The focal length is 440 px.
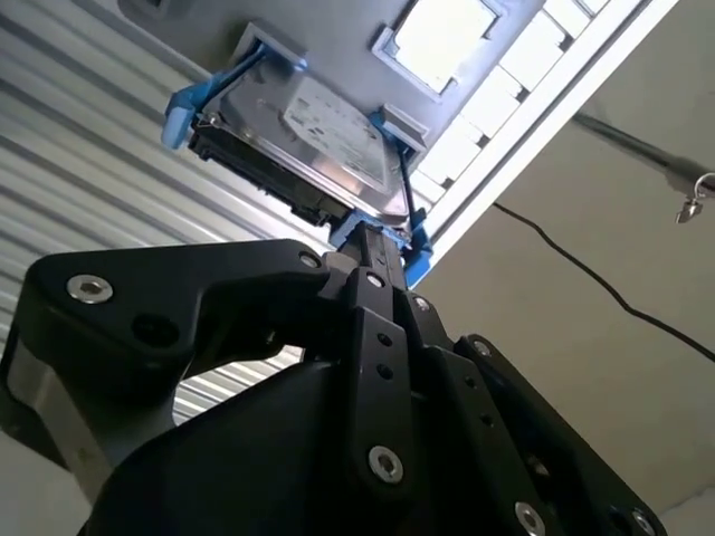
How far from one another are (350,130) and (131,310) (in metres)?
0.192

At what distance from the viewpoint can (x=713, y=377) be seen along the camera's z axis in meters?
1.760

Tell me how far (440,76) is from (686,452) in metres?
2.511

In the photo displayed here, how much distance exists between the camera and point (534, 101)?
303 mm

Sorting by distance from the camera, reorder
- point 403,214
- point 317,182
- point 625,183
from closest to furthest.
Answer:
point 317,182
point 403,214
point 625,183

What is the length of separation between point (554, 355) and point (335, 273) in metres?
1.701

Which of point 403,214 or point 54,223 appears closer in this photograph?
point 403,214

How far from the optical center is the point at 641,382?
1755 mm

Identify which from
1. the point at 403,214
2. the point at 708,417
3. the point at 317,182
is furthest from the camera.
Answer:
the point at 708,417

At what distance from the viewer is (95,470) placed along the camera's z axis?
64 millimetres

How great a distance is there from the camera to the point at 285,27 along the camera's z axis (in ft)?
0.895

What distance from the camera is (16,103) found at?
0.992 feet

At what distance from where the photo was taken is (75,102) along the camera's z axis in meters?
0.302

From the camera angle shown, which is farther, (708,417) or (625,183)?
(708,417)

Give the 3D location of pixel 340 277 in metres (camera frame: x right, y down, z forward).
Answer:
(-0.004, 0.003, 0.125)

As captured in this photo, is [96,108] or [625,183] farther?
[625,183]

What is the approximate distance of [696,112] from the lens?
109.3 centimetres

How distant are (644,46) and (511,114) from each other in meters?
0.983

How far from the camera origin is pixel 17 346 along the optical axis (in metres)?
0.072

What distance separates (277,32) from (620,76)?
107.4 cm

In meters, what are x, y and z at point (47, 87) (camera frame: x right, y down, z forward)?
(-0.209, -0.121, 0.297)

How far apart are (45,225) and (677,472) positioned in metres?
2.781

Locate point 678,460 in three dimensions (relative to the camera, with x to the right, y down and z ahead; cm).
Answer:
(153.3, 92.3, 207.6)
